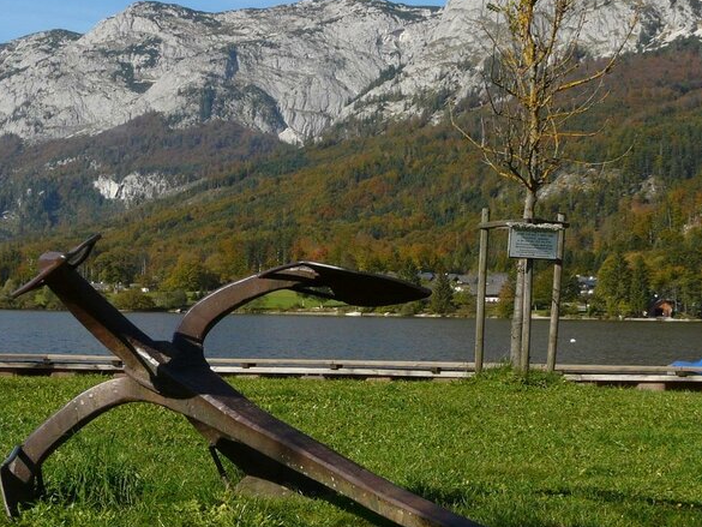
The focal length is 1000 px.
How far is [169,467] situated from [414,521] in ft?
12.9

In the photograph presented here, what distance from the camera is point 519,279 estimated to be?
1808 cm

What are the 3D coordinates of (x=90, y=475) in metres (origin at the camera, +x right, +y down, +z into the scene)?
(-1.77, 1.44, 6.68)

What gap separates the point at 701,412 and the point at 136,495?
9.78m

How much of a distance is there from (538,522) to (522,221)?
11712 millimetres

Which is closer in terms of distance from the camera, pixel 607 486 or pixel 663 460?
pixel 607 486

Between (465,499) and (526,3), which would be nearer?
(465,499)

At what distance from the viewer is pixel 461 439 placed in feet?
35.0

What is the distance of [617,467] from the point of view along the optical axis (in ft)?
30.2

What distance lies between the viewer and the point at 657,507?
286 inches

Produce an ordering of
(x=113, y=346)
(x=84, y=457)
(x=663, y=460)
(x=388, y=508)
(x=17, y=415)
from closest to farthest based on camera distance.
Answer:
(x=388, y=508) < (x=113, y=346) < (x=84, y=457) < (x=663, y=460) < (x=17, y=415)

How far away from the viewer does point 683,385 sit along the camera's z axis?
20751 millimetres

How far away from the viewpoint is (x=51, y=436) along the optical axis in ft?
19.7

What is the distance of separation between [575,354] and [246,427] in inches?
1754

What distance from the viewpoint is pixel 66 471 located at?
271 inches

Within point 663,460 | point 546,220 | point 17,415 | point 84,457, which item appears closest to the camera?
point 84,457

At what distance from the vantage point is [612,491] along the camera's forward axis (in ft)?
25.7

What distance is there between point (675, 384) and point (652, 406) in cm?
627

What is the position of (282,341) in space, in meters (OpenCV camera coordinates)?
(-4.20, 4.79, 60.98)

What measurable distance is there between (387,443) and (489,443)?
111 centimetres

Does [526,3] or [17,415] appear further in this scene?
[526,3]

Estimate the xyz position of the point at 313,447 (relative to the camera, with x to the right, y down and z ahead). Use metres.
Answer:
(-0.20, 0.96, 5.21)

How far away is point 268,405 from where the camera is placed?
1360cm
